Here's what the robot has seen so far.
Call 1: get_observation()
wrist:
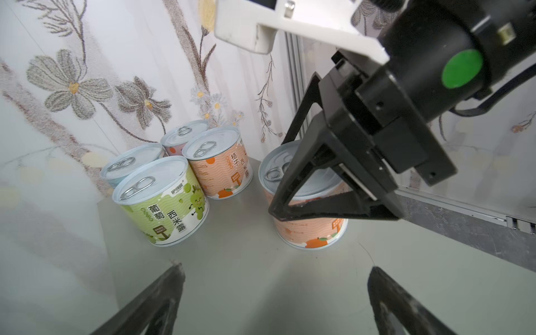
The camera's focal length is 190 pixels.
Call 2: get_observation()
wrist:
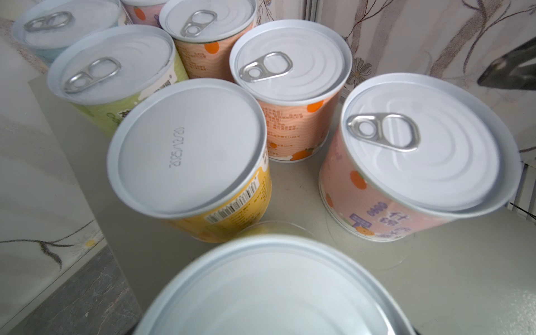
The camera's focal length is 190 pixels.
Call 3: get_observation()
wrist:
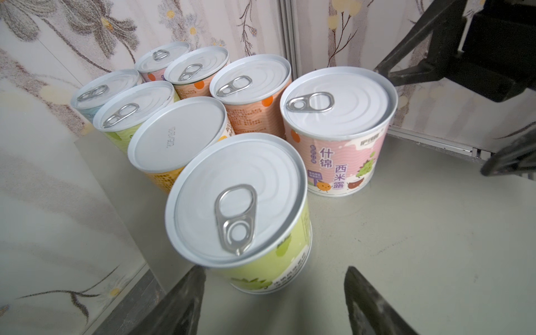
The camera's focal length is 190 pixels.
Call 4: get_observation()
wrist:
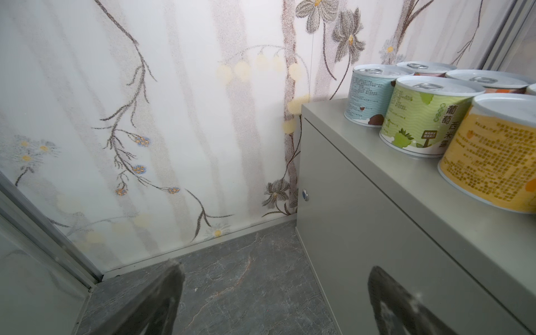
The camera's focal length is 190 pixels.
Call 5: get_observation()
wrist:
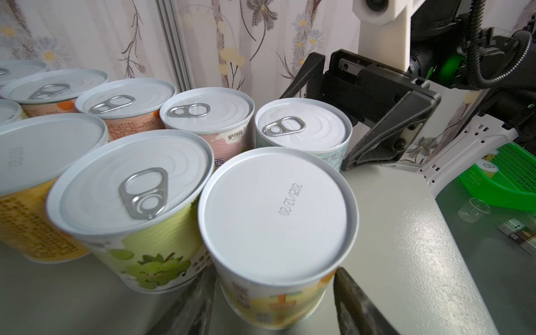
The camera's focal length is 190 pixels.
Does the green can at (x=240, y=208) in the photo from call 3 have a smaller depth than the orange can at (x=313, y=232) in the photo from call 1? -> Yes
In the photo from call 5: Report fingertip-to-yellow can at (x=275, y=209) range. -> About 34 millimeters
